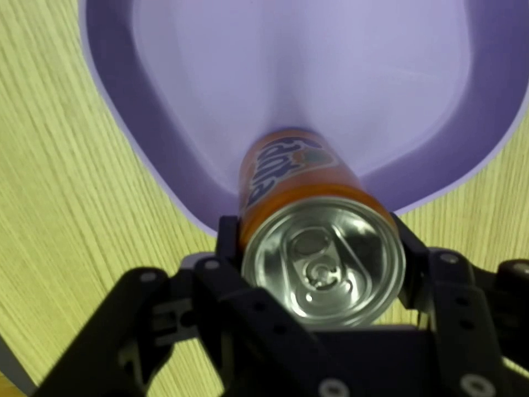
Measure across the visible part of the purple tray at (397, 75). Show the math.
Physical size ~ 19.4 cm
Opposite edges: (114, 116), (522, 116)
Apparent size = 522 - 114 = 408 px
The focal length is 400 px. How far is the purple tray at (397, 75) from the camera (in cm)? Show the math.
Depth = focal length * physical size / apparent size = 400 * 19.4 / 408 = 19.0 cm
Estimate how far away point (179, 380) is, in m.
0.326
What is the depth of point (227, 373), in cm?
10.7
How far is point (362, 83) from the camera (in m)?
0.207
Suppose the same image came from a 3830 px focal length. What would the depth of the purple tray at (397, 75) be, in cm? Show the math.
Depth = focal length * physical size / apparent size = 3830 * 19.4 / 408 = 182.1 cm
